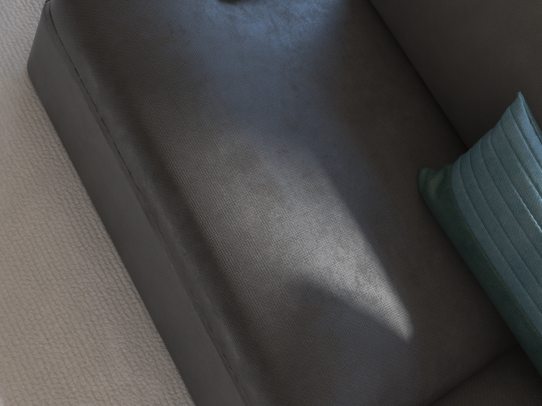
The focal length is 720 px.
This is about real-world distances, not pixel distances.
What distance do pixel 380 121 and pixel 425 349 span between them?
421mm

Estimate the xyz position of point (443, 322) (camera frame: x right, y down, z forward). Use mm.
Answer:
(288, 199, 1210)

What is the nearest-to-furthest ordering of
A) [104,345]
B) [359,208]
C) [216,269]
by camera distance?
[216,269]
[359,208]
[104,345]

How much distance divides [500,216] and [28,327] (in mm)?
858

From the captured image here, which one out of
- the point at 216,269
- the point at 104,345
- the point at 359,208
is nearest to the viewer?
the point at 216,269

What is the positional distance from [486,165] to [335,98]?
0.99 ft

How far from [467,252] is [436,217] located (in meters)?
0.08

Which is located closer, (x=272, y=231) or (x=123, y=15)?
(x=272, y=231)

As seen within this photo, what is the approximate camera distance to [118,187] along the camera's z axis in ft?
4.31

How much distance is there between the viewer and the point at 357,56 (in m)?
1.38

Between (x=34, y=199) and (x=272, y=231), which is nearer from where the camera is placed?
(x=272, y=231)

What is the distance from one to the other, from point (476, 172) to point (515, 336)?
0.93 ft

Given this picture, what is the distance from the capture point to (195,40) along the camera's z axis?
125 cm

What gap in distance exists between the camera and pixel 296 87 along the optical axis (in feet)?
4.21

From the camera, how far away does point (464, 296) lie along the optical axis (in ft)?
4.08

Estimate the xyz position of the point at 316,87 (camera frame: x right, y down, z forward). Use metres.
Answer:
(0.08, -0.21, 1.30)

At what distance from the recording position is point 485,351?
126 centimetres

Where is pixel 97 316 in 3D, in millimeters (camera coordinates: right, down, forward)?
(-335, 218, 1377)

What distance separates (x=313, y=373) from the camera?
111 centimetres

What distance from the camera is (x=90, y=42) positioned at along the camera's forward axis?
124 centimetres

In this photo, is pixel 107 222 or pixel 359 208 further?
pixel 107 222

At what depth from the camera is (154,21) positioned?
4.07ft

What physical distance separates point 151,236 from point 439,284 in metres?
0.51
